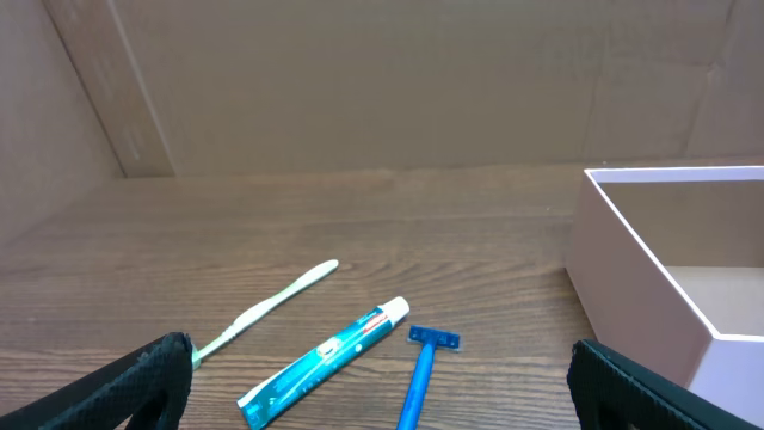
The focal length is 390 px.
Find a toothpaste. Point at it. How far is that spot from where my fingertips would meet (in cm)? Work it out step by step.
Where the fingertips would meet: pixel (379, 353), depth ≈ 9.5 cm
Toothpaste: pixel (288, 386), depth ≈ 27.2 cm
Ahead = object depth - fingertip depth = 27.2 - 9.5 = 17.7 cm
Right of the fingertips ≈ -6.6 cm
Down from the fingertips ≈ 8.6 cm
Total distance = √(ahead² + right² + down²) = √(17.7² + (-6.6)² + 8.6²) = 20.8 cm
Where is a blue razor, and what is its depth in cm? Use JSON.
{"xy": [433, 338], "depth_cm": 29.8}
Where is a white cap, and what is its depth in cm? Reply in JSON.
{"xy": [396, 306], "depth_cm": 32.2}
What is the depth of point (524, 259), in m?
0.394
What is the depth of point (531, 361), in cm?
28.8
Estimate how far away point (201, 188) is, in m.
0.616
